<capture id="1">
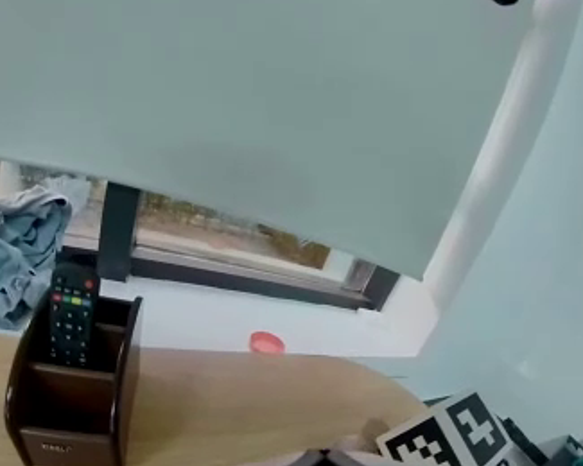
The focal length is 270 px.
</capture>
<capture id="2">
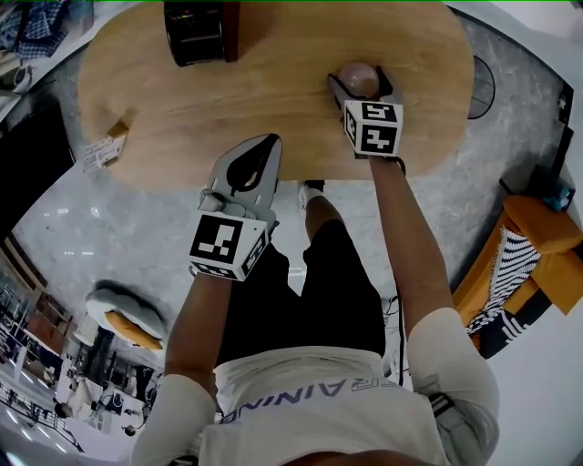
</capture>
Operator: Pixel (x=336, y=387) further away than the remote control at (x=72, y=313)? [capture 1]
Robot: Yes
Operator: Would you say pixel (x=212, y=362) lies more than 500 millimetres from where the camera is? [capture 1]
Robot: No
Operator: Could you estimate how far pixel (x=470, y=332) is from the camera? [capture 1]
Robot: Estimated at 917 millimetres.
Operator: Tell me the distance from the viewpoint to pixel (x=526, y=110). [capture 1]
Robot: Maybe 728 millimetres.
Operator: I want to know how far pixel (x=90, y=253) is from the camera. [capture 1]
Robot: That's 626 millimetres.
